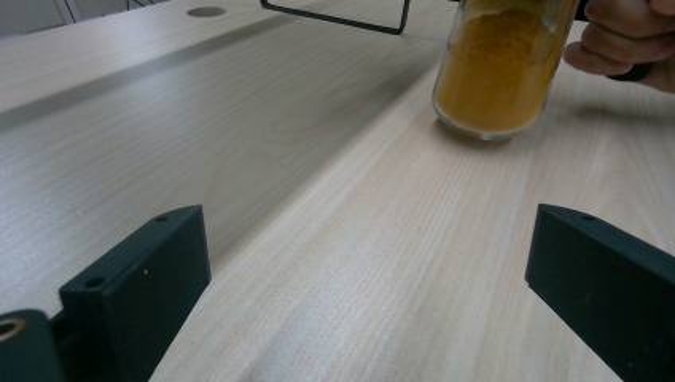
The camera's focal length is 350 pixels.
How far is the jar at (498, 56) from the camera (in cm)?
23.4
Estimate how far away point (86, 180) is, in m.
0.229
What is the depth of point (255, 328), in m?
0.158
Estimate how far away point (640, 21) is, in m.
0.267
